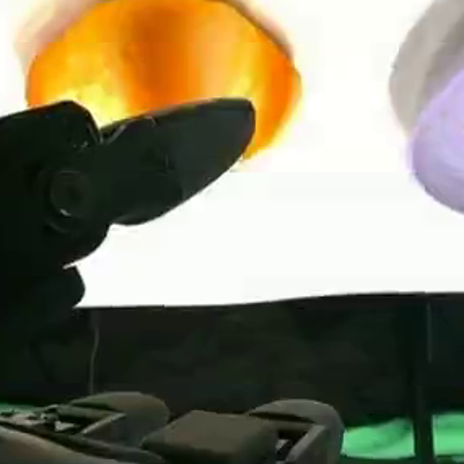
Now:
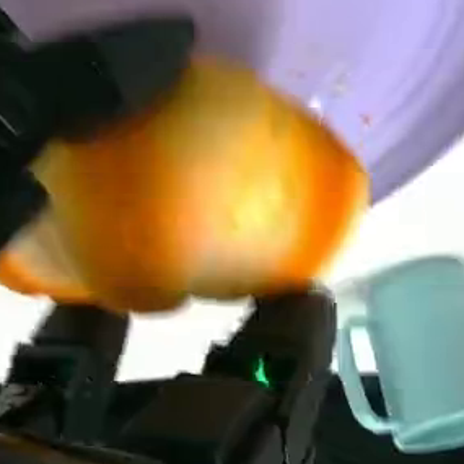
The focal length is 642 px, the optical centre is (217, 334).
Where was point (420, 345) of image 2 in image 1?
out of view
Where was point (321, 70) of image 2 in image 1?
out of view
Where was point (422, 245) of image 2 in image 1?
out of view
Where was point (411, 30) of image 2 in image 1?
out of view
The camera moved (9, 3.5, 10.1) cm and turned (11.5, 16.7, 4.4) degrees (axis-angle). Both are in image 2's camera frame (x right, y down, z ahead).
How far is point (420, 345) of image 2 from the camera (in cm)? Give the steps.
In image 1: out of view, so can't triangulate
Depth by eye ≈ 35.0 cm
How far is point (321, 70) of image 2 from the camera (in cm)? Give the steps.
In image 1: out of view, so can't triangulate
Depth by eye ≈ 22.2 cm
